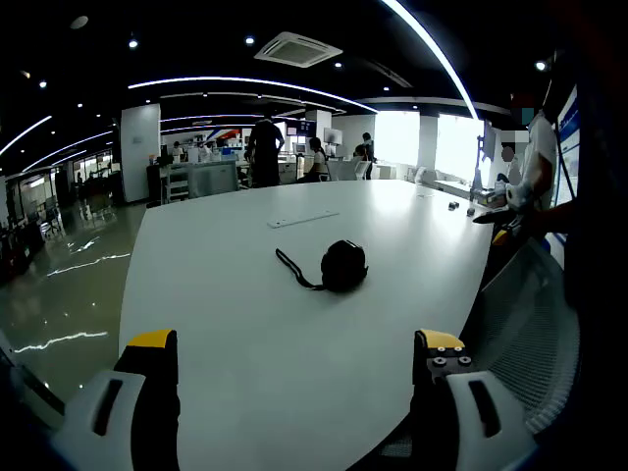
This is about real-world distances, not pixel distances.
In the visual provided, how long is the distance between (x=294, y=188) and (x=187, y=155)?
5.04m

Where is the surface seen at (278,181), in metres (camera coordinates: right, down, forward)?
(-0.432, -0.970, 3.266)

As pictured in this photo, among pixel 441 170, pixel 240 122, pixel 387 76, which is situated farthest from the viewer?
pixel 240 122

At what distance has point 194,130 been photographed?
17.821ft

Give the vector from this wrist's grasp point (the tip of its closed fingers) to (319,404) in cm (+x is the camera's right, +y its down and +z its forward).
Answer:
(1.3, 13.0, 6.8)

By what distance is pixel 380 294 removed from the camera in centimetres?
37.1

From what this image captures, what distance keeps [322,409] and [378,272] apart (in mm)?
328

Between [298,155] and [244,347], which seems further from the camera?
[298,155]

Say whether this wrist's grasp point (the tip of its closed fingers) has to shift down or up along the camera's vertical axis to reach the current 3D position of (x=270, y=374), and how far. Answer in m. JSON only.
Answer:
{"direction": "down", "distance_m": 0.110}

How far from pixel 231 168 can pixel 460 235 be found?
1744 millimetres

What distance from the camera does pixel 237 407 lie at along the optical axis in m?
0.17

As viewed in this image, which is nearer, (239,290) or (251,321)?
(251,321)

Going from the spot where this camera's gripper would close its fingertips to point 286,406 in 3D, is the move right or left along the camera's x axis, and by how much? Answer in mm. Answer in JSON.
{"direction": "left", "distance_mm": 25}

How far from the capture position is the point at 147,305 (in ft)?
0.96

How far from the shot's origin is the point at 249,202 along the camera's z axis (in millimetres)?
933

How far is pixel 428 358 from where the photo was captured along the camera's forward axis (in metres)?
0.07

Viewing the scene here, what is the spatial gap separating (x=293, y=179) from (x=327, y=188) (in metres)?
2.68

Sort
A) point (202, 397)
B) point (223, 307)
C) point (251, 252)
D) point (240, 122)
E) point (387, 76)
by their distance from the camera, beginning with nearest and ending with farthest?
point (202, 397), point (223, 307), point (251, 252), point (387, 76), point (240, 122)

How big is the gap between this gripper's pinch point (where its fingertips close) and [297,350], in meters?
0.17

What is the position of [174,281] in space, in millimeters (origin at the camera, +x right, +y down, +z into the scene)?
(-276, 86, 371)

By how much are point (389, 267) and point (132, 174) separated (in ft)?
18.51

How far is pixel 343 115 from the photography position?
675.3 cm

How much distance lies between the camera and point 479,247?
1.915ft

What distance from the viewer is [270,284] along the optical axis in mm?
394

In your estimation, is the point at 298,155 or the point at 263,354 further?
the point at 298,155

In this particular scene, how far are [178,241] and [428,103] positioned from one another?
6676 millimetres

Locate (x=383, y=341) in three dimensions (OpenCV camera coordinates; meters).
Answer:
(0.118, 0.152, 0.270)
